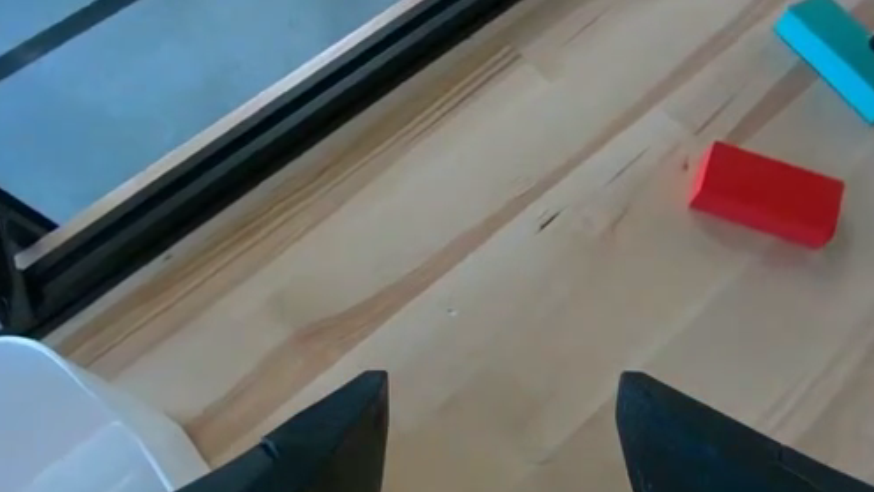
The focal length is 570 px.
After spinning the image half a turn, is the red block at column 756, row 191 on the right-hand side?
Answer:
No
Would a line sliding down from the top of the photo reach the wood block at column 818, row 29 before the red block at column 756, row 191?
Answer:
Yes
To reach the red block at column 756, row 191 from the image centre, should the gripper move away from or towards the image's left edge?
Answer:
Away from
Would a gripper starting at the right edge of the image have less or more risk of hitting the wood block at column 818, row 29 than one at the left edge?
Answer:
More
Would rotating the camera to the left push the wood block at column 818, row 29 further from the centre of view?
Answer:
Yes
